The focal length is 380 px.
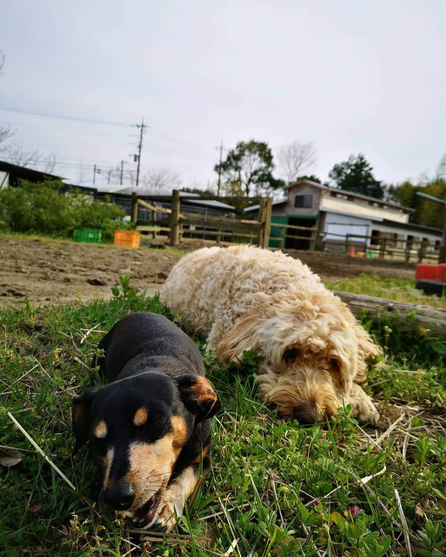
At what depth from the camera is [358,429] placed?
9.90 feet

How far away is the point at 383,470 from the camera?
2.29 metres

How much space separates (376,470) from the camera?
2.29m

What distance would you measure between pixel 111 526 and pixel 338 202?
4765 cm

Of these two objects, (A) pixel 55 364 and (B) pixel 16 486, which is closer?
(B) pixel 16 486

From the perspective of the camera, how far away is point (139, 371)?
2311mm

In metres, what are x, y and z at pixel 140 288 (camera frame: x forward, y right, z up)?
(6.53, -1.43, -0.17)

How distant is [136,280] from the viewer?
24.4 ft

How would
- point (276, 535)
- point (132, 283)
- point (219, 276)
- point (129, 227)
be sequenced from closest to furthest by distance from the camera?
point (276, 535), point (219, 276), point (132, 283), point (129, 227)

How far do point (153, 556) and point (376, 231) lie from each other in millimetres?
50511

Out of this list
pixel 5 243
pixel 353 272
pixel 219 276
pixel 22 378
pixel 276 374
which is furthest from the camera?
pixel 353 272

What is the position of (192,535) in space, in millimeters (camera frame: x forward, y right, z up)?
(1648, -135, -1124)

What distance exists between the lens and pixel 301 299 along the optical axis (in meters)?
3.88

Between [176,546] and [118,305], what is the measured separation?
315 centimetres

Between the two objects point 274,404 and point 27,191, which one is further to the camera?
point 27,191

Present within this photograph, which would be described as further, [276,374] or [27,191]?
[27,191]

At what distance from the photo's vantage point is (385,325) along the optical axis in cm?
505

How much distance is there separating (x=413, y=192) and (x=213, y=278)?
74.4 meters

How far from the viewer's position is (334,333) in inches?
136

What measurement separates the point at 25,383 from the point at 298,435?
198cm

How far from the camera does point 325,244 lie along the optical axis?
3794 centimetres

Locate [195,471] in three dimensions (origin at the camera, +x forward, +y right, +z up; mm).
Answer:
(2000, -143, -1026)

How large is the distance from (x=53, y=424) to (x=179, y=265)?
3.55 metres
